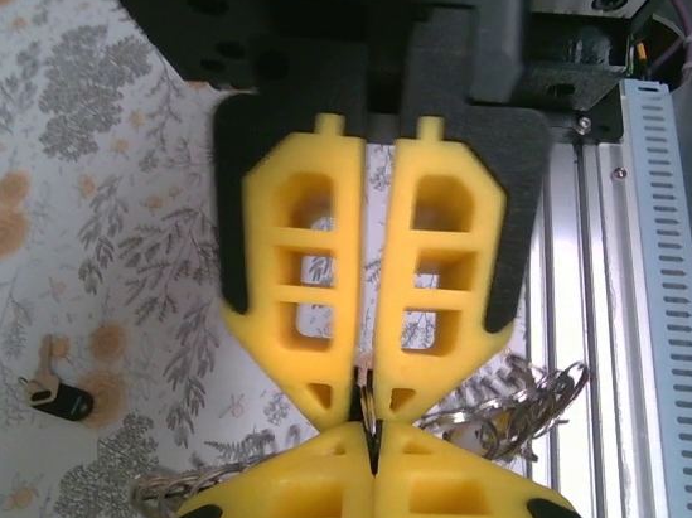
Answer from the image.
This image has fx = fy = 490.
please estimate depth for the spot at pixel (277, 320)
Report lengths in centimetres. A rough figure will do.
9 centimetres
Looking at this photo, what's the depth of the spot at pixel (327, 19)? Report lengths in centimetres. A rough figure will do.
9 centimetres
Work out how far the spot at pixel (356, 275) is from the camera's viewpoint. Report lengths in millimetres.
89 millimetres
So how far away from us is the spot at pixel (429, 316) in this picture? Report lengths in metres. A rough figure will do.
0.36 metres
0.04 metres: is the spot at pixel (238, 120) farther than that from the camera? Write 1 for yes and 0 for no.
1
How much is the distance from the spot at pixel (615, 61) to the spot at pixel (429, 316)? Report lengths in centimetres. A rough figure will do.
28 centimetres
